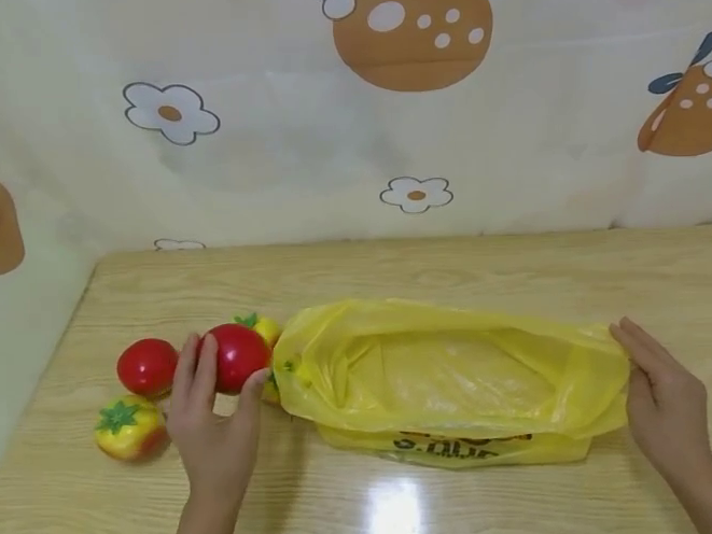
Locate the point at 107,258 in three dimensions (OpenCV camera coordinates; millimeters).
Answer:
(-357, -15, 796)

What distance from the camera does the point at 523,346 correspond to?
0.608 meters

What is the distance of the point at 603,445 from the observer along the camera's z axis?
538mm

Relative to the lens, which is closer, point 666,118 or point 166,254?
point 666,118

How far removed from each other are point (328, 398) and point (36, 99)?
1.448ft

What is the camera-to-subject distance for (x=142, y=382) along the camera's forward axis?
640mm

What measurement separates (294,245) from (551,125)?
1.326ft

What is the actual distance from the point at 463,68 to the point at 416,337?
0.349 meters

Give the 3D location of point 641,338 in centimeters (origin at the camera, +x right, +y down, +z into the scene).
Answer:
(26.2, 7.3, 47.3)

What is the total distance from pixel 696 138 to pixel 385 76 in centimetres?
36.4

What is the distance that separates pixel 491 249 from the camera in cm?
73.8

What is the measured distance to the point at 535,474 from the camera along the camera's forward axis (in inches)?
21.29

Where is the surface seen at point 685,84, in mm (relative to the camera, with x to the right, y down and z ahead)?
(332, -204, 499)

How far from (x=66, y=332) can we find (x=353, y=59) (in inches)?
22.80

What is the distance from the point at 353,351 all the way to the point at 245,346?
0.154 m

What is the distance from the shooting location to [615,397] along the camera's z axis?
517 mm

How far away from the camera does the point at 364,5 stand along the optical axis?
1.336ft

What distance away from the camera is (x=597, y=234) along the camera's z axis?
0.726 m

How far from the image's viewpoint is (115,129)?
0.559 meters
